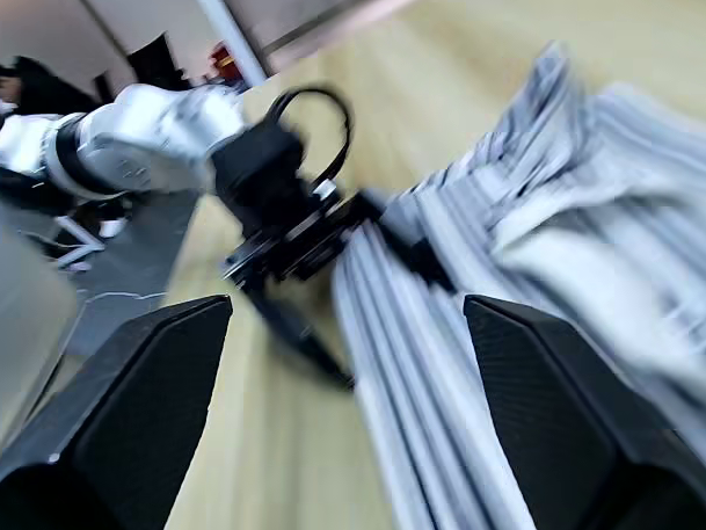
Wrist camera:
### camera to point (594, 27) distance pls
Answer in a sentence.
Point (594, 27) appears at a camera distance of 36.0 cm.

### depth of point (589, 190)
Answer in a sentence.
The range from the camera to point (589, 190) is 21.4 cm.

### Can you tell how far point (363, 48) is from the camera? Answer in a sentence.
The z-distance from the camera to point (363, 48) is 64.4 cm.

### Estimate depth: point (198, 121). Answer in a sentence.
Point (198, 121) appears at a camera distance of 26.2 cm.

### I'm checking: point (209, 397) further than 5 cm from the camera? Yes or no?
yes

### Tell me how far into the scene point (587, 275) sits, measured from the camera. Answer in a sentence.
Point (587, 275) appears at a camera distance of 17.9 cm.

